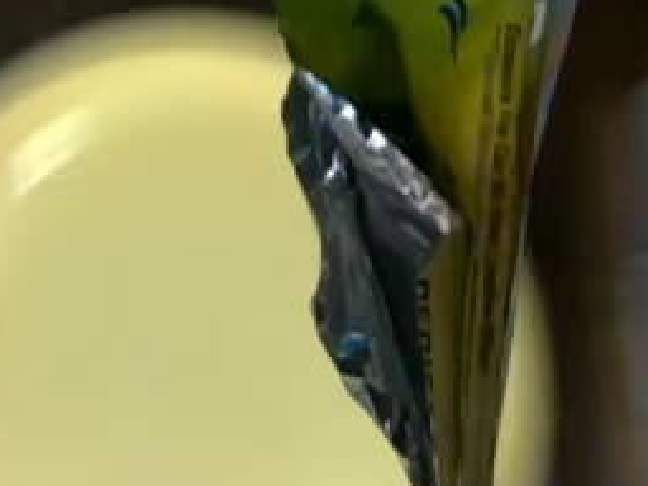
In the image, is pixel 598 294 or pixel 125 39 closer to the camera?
pixel 598 294

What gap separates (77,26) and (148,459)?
12.7 cm

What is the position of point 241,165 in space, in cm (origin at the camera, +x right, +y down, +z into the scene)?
(-2.1, -2.1, 23.3)

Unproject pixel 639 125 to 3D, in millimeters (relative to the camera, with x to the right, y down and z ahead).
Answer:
(81, -31, 205)

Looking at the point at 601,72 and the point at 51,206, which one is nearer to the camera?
the point at 601,72

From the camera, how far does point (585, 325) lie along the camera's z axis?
20.6cm

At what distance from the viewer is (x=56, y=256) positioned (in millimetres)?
250

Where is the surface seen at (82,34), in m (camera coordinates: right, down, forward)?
(-0.068, -0.060, 0.254)

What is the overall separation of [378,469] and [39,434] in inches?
4.02

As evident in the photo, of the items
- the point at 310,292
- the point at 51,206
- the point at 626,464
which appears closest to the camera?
the point at 626,464

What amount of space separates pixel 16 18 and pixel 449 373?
216 millimetres

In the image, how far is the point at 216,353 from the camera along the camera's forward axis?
0.772 feet

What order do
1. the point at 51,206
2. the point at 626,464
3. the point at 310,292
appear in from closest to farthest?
the point at 626,464 < the point at 310,292 < the point at 51,206

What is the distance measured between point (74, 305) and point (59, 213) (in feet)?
0.087

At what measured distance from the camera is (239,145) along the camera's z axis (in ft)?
0.762

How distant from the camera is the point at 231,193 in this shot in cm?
23.4

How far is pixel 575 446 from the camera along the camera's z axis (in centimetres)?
20.5

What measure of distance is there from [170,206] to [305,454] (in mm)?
79

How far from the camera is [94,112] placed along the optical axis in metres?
0.239

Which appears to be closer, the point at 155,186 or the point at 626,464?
the point at 626,464

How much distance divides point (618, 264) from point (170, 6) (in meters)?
0.144

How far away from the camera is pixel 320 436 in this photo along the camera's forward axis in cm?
22.5

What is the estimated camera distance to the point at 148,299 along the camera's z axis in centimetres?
24.2
